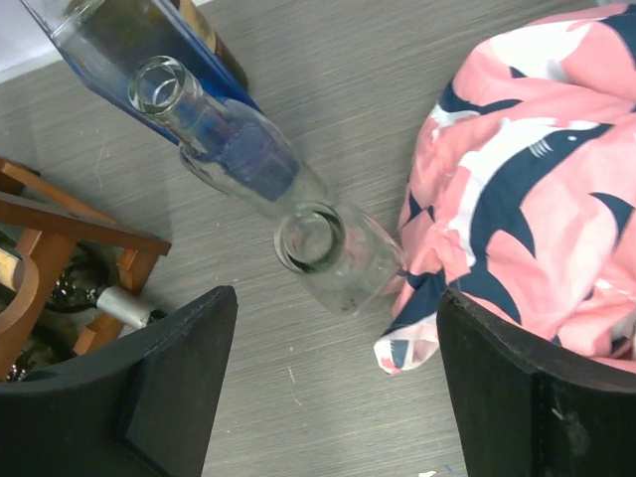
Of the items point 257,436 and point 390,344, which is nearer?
point 390,344

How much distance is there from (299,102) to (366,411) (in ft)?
1.053

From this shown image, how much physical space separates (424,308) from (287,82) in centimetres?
30.2

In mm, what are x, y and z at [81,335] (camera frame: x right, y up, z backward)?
(-232, -96, -433)

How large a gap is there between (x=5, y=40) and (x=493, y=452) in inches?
26.70

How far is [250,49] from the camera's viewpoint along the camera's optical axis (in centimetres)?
48.9

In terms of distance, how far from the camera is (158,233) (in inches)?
18.89

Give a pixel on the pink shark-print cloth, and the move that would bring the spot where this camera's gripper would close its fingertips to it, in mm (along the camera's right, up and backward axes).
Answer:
[621,199], offset (189, 45, -113)

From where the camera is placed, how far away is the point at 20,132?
1.799ft

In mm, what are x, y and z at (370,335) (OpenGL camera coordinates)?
(50, -93, -407)

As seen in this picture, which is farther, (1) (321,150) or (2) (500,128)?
(1) (321,150)

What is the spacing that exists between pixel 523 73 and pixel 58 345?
508 millimetres

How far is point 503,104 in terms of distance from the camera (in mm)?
332

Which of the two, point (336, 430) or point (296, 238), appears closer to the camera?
point (296, 238)

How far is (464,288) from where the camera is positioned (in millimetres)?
284

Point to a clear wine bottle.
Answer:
(338, 260)

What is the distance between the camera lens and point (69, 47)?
0.197 metres

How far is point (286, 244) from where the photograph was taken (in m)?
0.172

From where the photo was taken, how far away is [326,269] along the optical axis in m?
0.171
